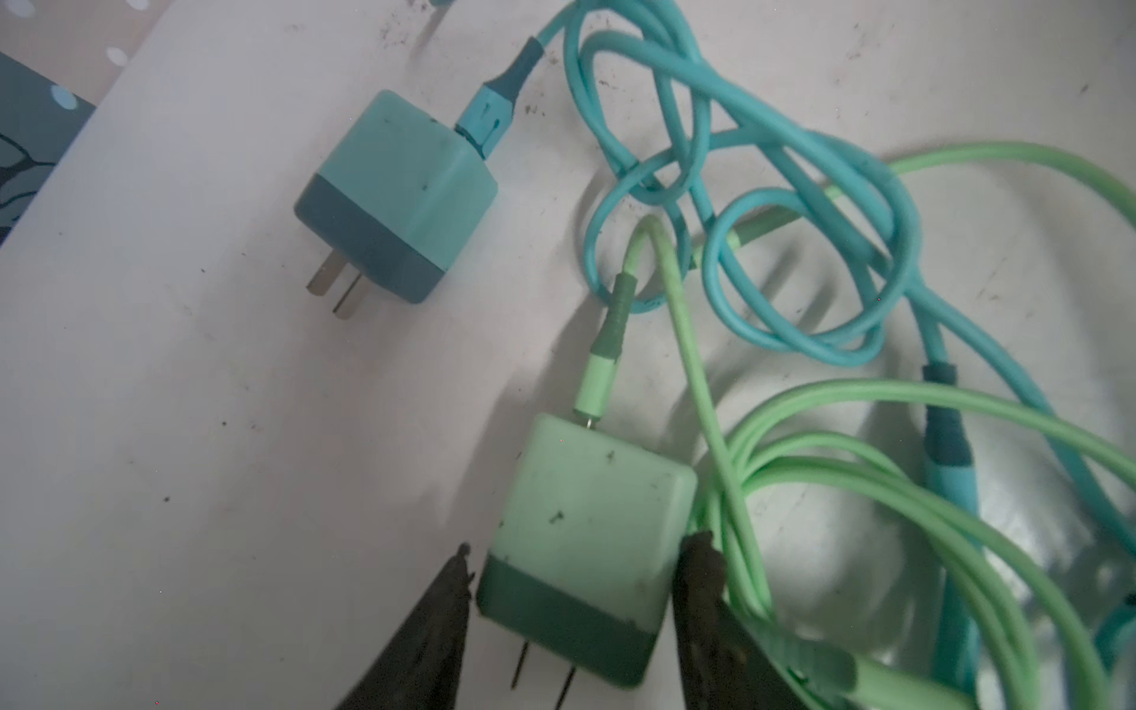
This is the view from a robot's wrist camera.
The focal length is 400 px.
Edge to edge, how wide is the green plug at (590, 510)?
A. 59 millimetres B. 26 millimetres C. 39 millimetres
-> C.
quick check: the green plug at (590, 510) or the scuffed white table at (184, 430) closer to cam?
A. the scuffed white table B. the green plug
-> B.
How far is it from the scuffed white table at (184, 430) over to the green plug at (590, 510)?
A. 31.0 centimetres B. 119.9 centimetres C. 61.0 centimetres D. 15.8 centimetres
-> D.
